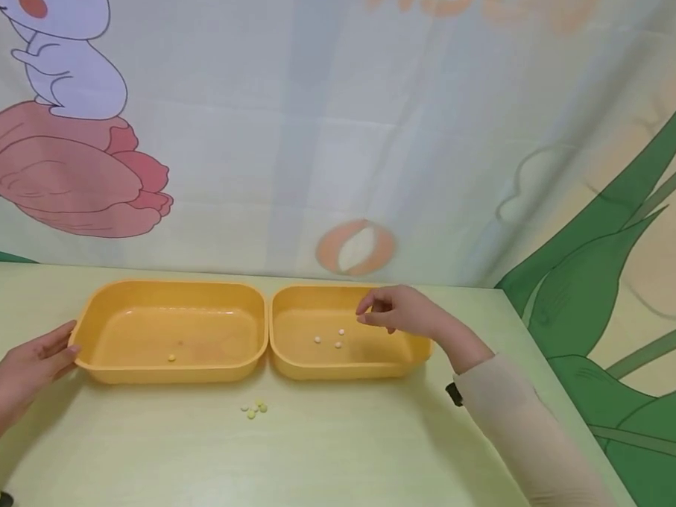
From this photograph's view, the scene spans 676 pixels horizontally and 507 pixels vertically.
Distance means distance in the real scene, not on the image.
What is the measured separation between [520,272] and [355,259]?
0.32 metres

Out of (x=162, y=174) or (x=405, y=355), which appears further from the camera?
(x=405, y=355)

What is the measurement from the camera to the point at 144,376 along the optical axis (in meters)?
0.50

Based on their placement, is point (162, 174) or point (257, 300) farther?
point (257, 300)

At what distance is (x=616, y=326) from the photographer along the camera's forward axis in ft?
1.80

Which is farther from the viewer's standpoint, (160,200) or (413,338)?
(413,338)

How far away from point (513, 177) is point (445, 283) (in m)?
0.27

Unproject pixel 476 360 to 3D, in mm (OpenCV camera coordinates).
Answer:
(149, 128, 421)

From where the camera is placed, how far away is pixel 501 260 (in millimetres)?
751

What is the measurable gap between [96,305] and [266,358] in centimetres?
26.0

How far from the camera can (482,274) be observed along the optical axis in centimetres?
77.6

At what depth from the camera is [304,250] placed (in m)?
0.68

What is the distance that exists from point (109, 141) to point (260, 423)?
0.45m

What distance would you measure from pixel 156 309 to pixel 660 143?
72.4 cm

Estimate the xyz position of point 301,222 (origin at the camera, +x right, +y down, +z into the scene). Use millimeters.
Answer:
(-62, -57, 639)

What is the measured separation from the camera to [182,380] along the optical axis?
515 mm

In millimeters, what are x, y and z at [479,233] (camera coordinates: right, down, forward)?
(251, -38, 691)

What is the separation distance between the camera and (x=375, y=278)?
75.0cm

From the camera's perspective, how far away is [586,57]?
49.0cm

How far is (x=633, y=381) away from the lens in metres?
0.51

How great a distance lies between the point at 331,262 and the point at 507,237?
1.049 feet
